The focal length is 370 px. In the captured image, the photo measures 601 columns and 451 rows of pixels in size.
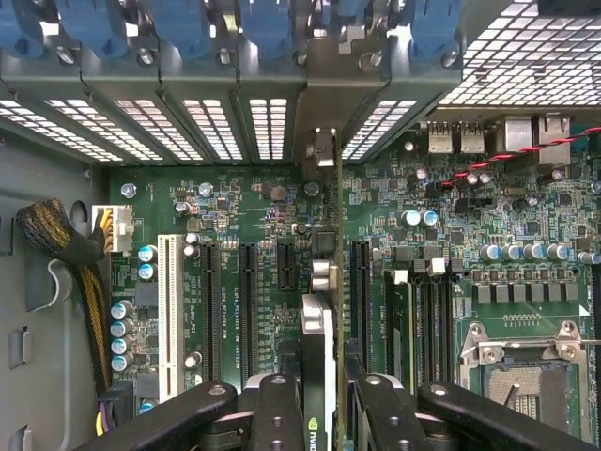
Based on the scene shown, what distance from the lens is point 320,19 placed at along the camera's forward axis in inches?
3.84

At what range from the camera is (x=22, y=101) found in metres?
0.108

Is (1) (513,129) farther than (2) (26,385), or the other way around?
(1) (513,129)

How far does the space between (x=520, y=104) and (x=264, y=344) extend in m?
0.180

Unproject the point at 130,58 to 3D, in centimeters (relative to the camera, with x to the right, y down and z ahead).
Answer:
(-4.5, -4.5, 9.7)

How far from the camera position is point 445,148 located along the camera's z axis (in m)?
0.200

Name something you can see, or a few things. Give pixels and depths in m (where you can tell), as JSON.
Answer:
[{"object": "gpu", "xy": [319, 283]}, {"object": "CPU socket", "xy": [526, 377], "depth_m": 0.211}, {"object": "green motherboard", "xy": [264, 216], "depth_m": 0.208}]

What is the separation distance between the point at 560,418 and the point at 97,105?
27.8 cm

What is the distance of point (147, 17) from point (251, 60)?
2.9 cm

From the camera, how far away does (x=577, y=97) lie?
0.564 feet

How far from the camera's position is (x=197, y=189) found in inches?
8.12

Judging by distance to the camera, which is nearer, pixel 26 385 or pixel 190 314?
pixel 26 385

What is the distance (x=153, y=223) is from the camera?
20.4 centimetres

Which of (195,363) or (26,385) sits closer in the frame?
(26,385)

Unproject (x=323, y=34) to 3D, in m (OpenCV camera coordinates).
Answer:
(0.006, -0.053, 0.099)

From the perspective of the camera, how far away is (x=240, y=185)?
0.208m

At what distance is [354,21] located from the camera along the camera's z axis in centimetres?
9.7

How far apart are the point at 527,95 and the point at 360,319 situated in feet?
0.450
